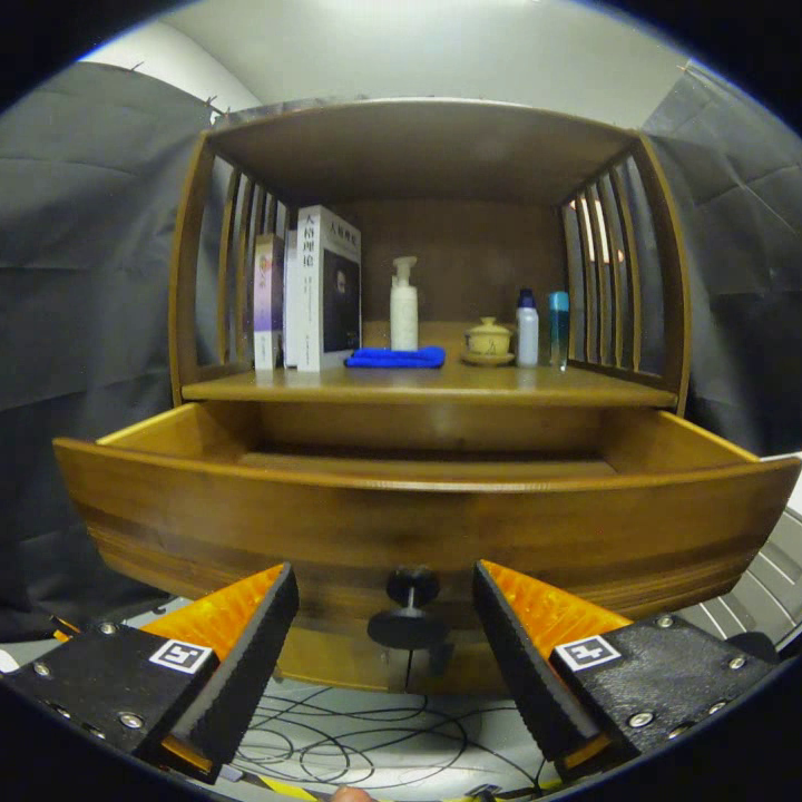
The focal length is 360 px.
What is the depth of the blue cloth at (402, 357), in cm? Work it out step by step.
Real size ~ 13.8 cm
Edge pixels: (350, 357), (444, 357)
Size in pixels = 444 - 350 = 94 px
Depth = focal length * real size / size in pixels = 360 * 13.8 / 94 = 52.9 cm
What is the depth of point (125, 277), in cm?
73.7
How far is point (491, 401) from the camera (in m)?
0.316
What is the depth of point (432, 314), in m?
0.642
